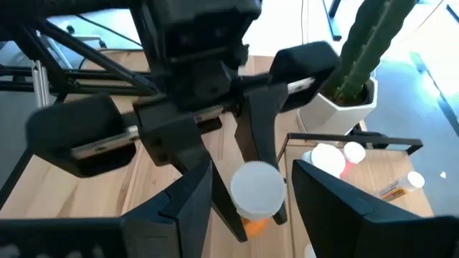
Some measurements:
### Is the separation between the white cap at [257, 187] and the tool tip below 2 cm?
Yep

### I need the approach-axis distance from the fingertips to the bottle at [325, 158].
14.1 cm

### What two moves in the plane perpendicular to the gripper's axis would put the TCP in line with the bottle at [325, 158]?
Right 9.5 cm and down 6.8 cm

